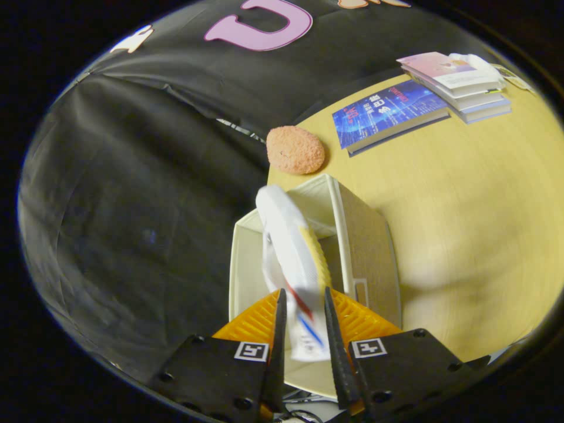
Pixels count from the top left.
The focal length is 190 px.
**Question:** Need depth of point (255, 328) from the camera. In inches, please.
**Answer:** 3.4 inches

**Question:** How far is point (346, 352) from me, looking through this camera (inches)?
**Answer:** 2.3 inches

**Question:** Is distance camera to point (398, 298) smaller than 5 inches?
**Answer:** no

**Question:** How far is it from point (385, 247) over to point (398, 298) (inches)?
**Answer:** 3.7 inches

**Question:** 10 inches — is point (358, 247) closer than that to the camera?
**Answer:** yes

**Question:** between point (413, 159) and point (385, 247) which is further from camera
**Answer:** point (413, 159)

